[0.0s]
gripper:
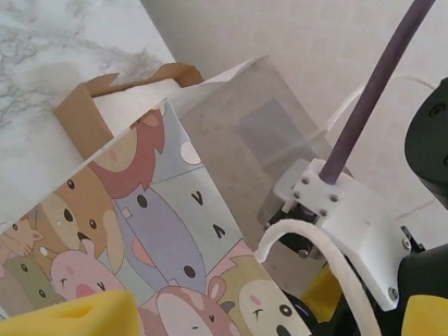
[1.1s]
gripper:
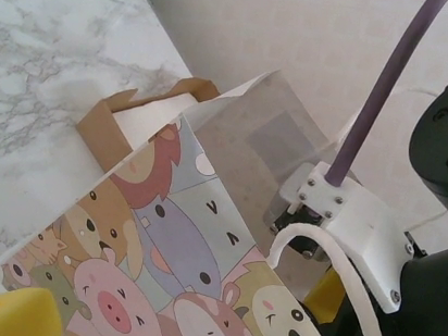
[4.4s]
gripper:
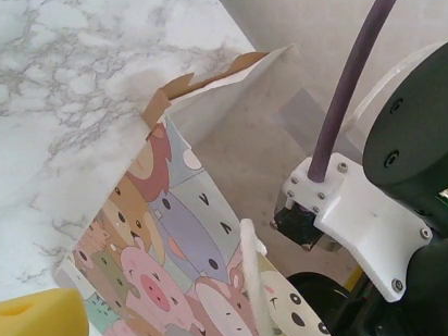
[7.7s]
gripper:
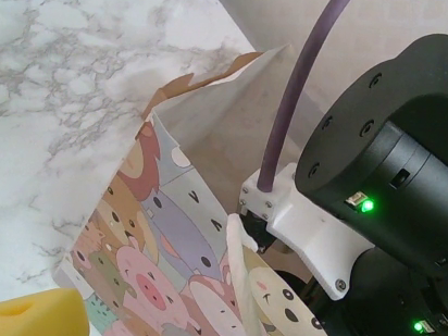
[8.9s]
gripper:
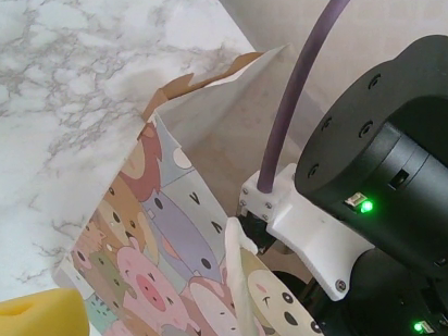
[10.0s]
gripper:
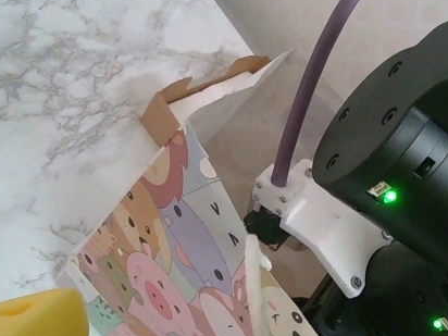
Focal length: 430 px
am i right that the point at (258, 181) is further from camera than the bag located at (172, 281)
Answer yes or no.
No.

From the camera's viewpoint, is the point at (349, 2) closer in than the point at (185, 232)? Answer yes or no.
Yes.

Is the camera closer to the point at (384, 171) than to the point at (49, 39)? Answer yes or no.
Yes.

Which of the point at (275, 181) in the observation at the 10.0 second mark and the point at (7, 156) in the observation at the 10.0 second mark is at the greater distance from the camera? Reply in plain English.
The point at (7, 156) in the observation at the 10.0 second mark is the farther one.

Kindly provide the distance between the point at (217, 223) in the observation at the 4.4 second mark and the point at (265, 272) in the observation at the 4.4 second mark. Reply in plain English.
Roughly 3.0 centimeters in a straight line.

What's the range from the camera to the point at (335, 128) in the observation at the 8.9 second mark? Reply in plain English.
It's 15.2 centimeters away.

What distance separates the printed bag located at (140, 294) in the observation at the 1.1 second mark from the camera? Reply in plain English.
Estimated at 22.5 centimeters.

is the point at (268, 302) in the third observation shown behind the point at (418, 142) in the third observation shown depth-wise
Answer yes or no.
Yes.

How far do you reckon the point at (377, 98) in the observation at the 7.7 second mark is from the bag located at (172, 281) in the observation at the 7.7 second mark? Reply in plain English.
Close to 15.9 centimeters.

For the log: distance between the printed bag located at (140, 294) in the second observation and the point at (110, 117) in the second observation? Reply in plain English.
That's roughly 26.7 centimeters.

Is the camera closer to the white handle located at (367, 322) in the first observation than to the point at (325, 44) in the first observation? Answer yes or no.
Yes.

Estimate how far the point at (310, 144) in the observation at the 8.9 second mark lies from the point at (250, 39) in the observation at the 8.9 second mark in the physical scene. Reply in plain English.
Estimated: 62.9 centimeters.

